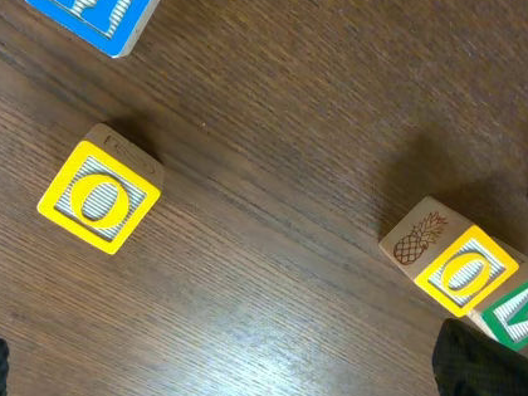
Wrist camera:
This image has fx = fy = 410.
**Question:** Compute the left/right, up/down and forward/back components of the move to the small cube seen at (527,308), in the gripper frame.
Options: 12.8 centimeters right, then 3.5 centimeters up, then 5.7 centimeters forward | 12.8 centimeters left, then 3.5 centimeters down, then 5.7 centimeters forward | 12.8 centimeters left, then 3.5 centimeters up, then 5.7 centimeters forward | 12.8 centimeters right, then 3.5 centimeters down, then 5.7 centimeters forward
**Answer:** 12.8 centimeters right, then 3.5 centimeters down, then 5.7 centimeters forward

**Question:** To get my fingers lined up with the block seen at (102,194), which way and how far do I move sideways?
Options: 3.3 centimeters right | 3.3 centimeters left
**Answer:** 3.3 centimeters left

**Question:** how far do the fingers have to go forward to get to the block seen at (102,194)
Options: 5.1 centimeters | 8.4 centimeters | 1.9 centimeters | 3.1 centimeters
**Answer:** 5.1 centimeters

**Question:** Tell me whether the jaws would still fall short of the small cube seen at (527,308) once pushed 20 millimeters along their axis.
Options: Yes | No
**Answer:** Yes

